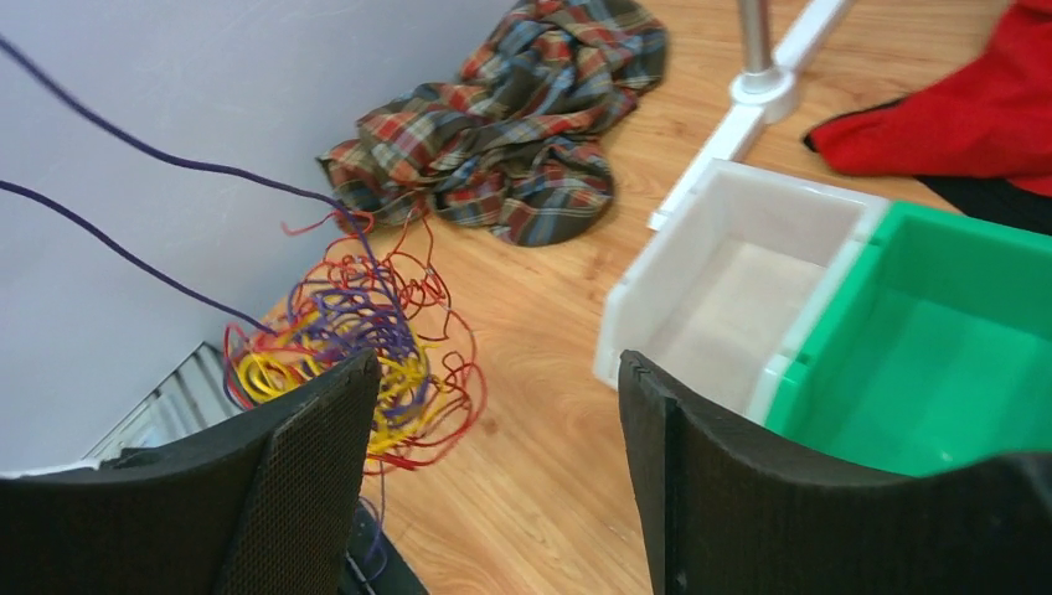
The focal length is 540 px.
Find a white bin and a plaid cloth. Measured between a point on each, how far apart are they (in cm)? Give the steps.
White bin: pixel (717, 300), depth ≈ 41.7 cm
Plaid cloth: pixel (480, 149), depth ≈ 53.3 cm
Offset in the image plane ≈ 24.5 cm
Depth offset = 53.3 - 41.7 = 11.6 cm
Total distance = sqrt(offset in the image plane^2 + depth offset^2) = sqrt(24.5^2 + 11.6^2) = 27.1 cm
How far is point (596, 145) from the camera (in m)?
0.55
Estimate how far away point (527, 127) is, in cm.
52.6
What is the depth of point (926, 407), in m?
0.32
